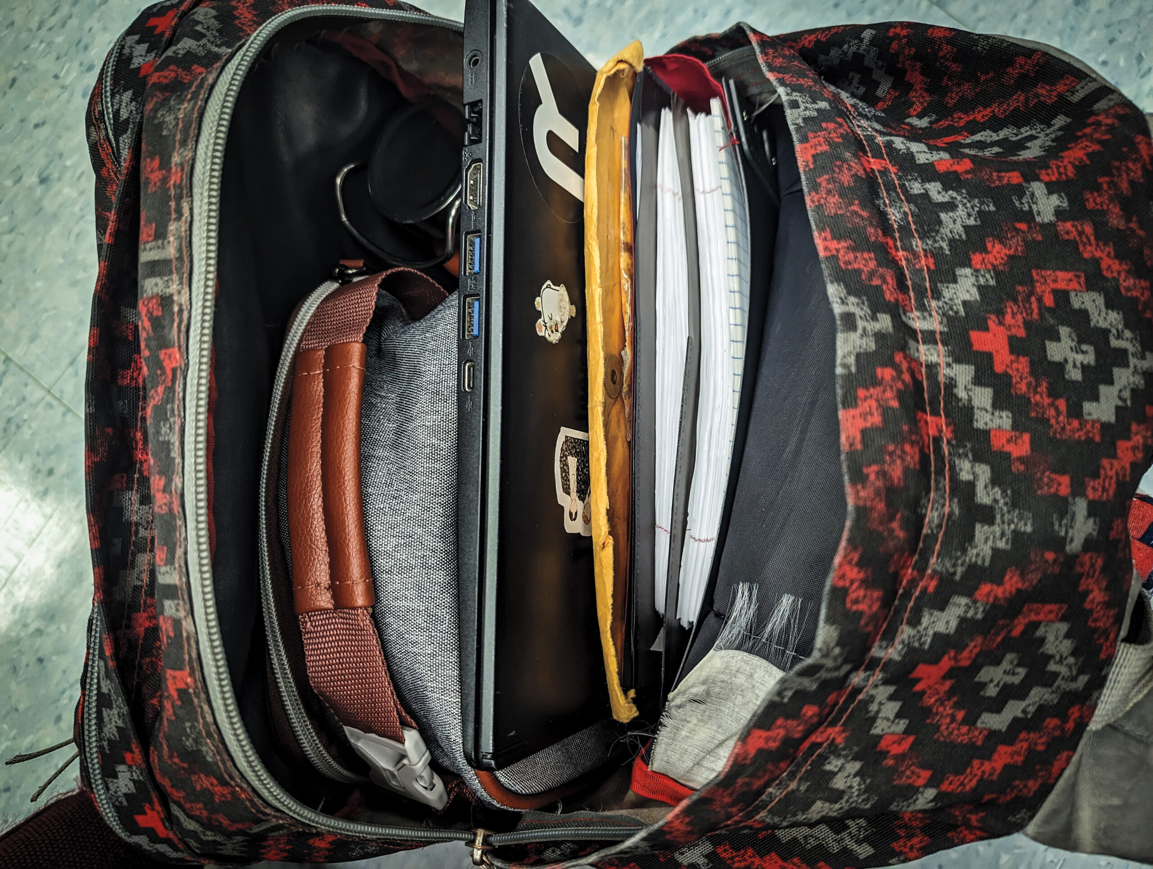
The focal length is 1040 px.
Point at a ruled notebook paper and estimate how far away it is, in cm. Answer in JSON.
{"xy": [717, 344], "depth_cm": 35.1}
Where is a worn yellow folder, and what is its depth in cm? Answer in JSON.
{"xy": [612, 347], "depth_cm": 35.5}
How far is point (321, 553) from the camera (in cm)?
33.2
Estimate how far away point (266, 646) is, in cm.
34.3
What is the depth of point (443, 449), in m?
0.34
